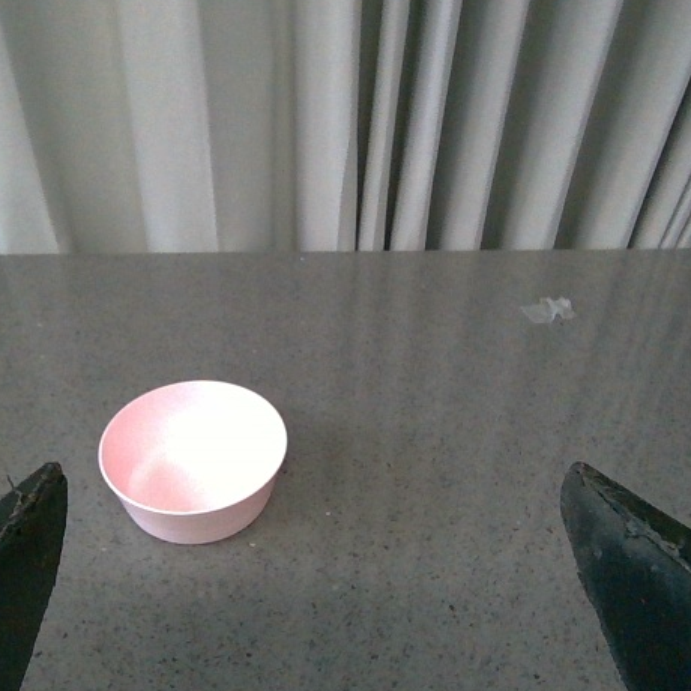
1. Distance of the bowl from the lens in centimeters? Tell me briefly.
41.9 cm.
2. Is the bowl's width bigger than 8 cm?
yes
